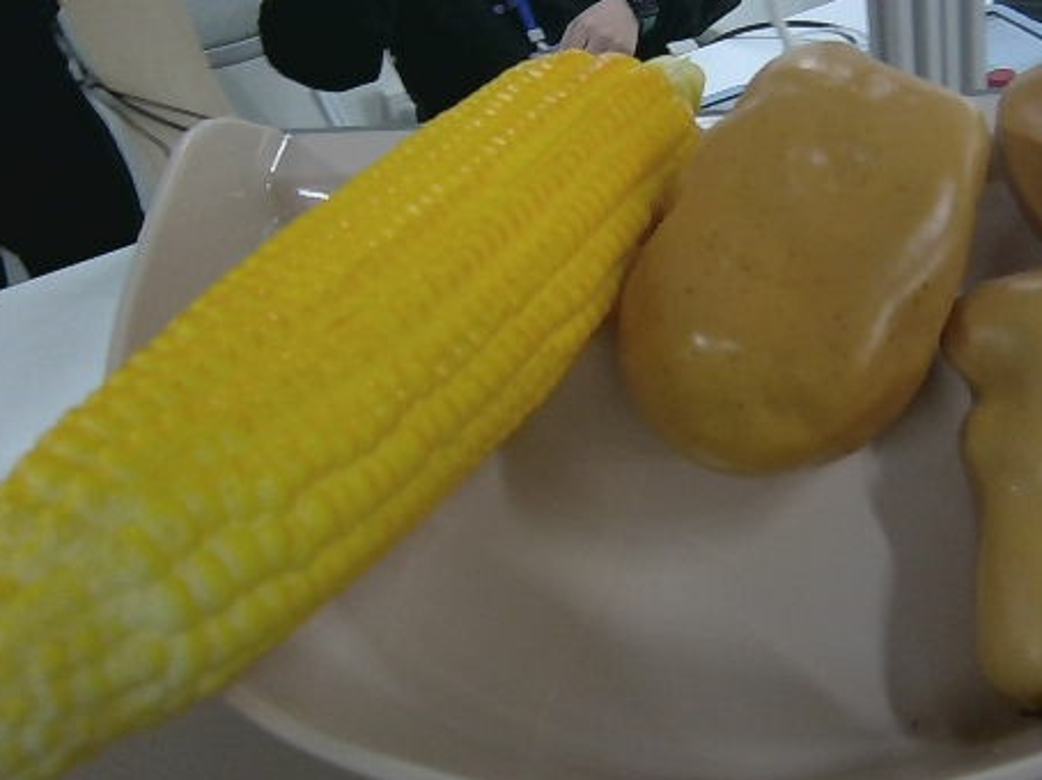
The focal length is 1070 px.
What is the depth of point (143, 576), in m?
0.137
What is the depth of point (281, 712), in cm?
15.9
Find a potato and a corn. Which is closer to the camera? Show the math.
Potato: pixel (788, 299), depth: about 18.5 cm
Corn: pixel (354, 368), depth: about 16.0 cm
Comparison: 16.0 < 18.5
Answer: corn
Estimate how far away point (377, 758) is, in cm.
15.9
